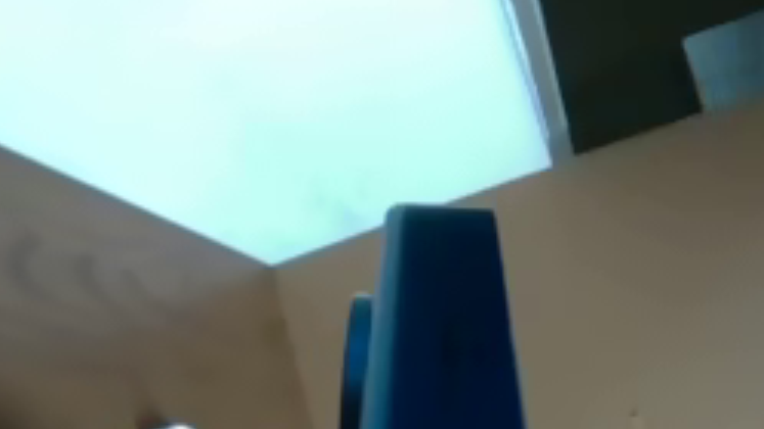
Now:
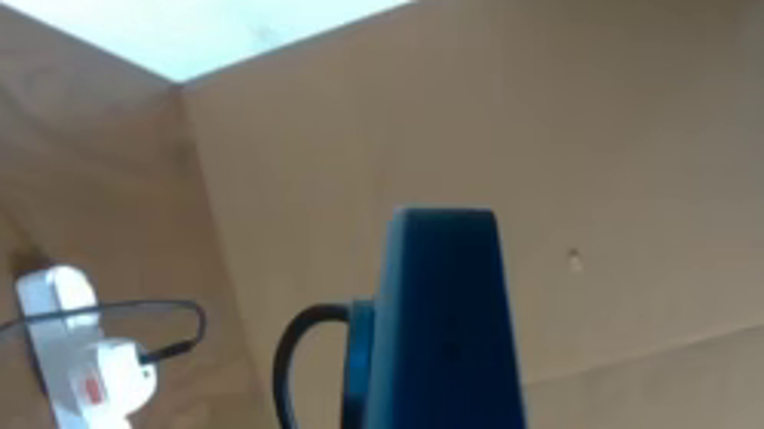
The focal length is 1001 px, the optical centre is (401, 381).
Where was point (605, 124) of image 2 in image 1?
[660, 295]
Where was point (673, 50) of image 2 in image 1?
[719, 229]
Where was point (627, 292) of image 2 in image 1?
out of view
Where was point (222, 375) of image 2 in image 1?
out of view
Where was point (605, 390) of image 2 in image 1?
out of view
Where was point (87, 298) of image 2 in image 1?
out of view
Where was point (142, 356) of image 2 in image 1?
out of view
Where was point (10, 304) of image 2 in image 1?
out of view
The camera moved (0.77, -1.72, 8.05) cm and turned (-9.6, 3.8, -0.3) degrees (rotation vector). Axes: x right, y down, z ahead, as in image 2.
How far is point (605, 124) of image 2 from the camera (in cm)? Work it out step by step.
Match in image 1: (660, 295)
Lens distortion: small
With the camera's turn undone = (660, 295) rotated by (9.6, -3.8, 0.3) degrees = (597, 126)
Parallax in x = 597 - 605 = -8 px, too small to triangulate
Depth by eye ≈ 98.3 cm
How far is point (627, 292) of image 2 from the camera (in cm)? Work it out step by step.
Match in image 1: out of view, so can't triangulate
Depth by eye ≈ 100.1 cm
